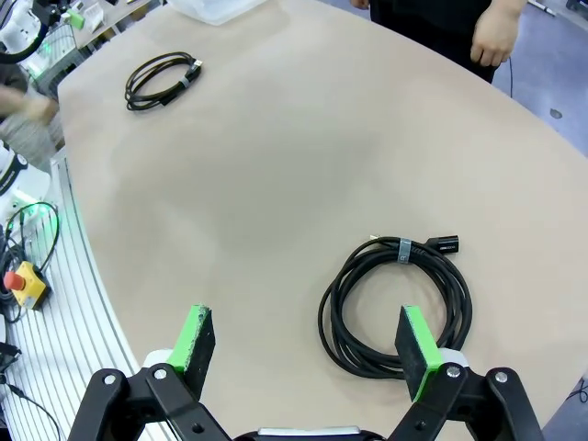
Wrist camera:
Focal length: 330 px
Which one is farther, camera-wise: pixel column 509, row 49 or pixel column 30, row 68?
pixel column 30, row 68
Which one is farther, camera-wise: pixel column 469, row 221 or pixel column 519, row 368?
pixel column 469, row 221
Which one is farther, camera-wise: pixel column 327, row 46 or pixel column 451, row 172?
pixel column 327, row 46
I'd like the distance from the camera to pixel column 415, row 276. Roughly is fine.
~31 cm
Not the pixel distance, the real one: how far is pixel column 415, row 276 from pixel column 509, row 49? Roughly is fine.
~57 cm
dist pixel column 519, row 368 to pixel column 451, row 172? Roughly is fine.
~23 cm
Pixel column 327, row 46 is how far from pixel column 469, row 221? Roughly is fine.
~37 cm
